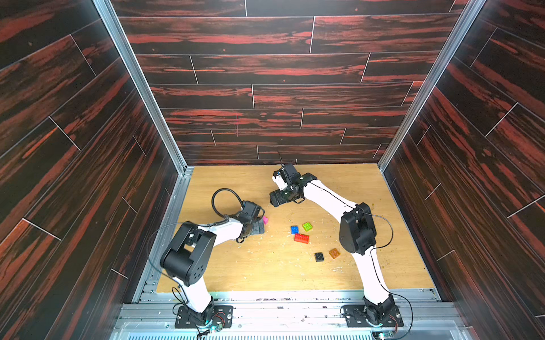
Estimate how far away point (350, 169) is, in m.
1.230
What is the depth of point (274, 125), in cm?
102.7
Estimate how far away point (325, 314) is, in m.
0.770
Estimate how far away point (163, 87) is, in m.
0.886
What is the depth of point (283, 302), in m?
0.807
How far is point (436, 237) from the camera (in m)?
0.844
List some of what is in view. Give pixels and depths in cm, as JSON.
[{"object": "lime green square lego brick", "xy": [306, 226], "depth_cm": 96.9}, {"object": "aluminium front rail frame", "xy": [258, 314], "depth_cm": 76.6}, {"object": "long red lego brick", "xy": [300, 238], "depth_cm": 93.3}, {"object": "orange square lego brick", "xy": [333, 253], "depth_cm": 89.0}]
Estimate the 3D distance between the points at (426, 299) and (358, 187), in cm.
56.5
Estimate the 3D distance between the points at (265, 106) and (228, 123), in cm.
20.1
